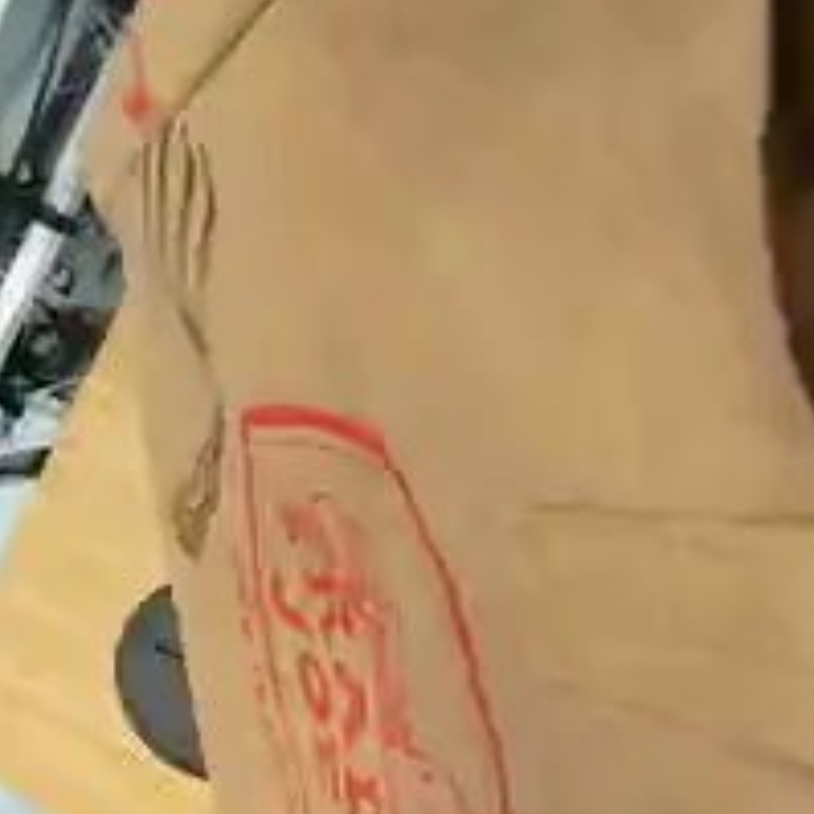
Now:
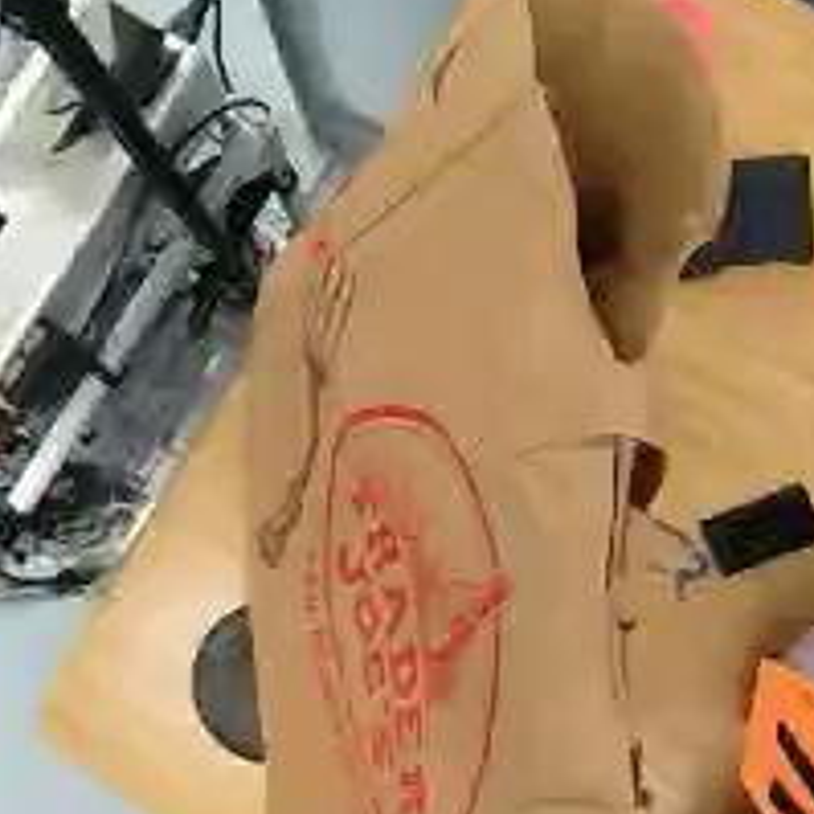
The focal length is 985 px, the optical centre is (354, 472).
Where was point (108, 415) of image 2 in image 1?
[84, 258]
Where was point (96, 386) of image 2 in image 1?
[47, 238]
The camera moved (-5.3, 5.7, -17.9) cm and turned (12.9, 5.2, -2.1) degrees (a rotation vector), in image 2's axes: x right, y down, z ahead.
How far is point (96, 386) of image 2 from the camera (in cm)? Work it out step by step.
Same point in image 1: (47, 238)
Lens distortion: small
Without the rotation = (47, 238) rotated by (-12.9, -5.2, 2.1) degrees = (-39, 448)
Shift in x = -39 − 96 = -135 px
Pixels from centre = -39 − 354 = -393 px
Depth = (focal length × move right − pixels from centre × move ahead) ÷ shift = (985 × (-5.3) − (-393) × (-17.9)) ÷ (-135) = (-5220.5 − 7034.7) ÷ (-135) = -12255.2 ÷ (-135) = 90.8 cm
